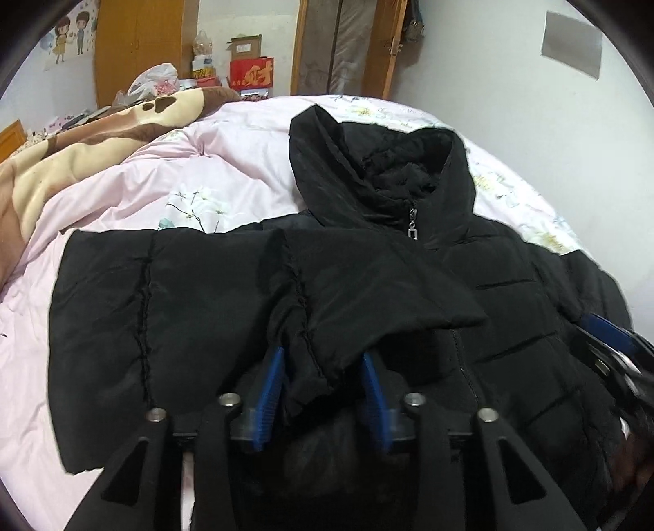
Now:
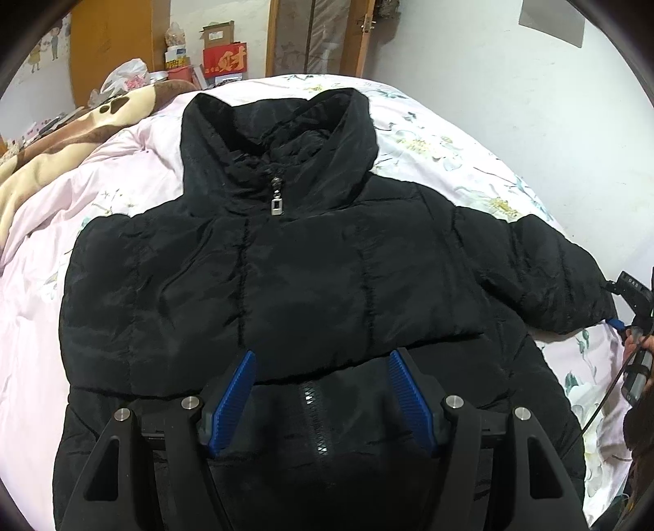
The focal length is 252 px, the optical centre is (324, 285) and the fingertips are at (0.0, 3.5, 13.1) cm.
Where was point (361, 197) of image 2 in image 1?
[469, 232]
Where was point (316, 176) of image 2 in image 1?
[439, 211]
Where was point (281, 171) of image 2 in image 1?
[413, 202]
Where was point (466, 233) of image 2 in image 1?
[540, 266]
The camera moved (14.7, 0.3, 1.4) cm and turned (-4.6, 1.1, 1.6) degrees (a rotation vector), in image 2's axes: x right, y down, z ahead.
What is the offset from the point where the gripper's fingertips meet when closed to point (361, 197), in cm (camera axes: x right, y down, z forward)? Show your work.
In image 1: (469, 232)
Lens distortion: too large to triangulate
Depth by eye ≈ 27.5 cm
Right of the camera ≈ 4.3 cm
Down from the camera ≈ -10.2 cm
Offset = (right, down, depth) - fingertips = (4.3, -10.2, 27.5) - (0.0, 3.5, 13.1) = (4.3, -13.7, 14.4) cm
Would the fingertips close on that exact spot? no
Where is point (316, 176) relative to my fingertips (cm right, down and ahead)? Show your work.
In image 1: (439, 211)
Lens distortion: too large to triangulate
Depth by eye ≈ 26.8 cm
Right of the camera ≈ -0.9 cm
Down from the camera ≈ -12.5 cm
Offset = (right, down, depth) - fingertips = (-0.9, -12.5, 26.8) - (0.0, 3.5, 13.1) = (-0.9, -16.0, 13.7) cm
Would the fingertips close on that exact spot? no
